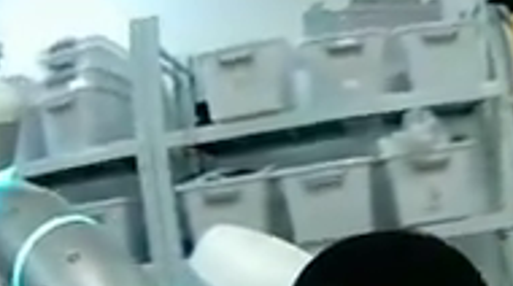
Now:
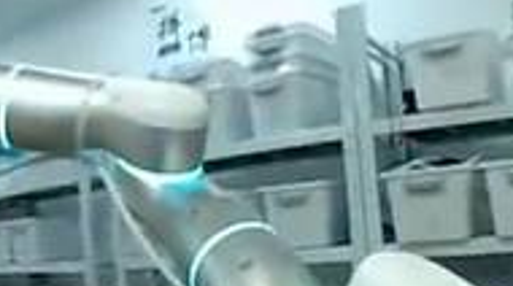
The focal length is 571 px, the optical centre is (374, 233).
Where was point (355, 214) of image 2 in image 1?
[153, 230]
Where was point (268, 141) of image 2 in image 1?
[62, 159]
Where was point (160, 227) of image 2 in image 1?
out of view
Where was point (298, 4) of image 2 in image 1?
[92, 18]
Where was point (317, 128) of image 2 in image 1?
[110, 144]
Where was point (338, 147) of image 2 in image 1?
[132, 162]
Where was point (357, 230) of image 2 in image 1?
[157, 246]
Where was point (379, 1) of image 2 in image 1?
[171, 14]
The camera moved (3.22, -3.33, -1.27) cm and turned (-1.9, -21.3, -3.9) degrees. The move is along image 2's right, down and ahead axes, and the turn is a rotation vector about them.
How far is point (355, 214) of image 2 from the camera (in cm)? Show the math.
Same point in image 1: (153, 230)
Lens distortion: too large to triangulate
Depth ~ 180.3 cm
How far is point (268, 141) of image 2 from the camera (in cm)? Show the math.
Same point in image 1: (62, 159)
Lens distortion: too large to triangulate
Depth ~ 191.7 cm
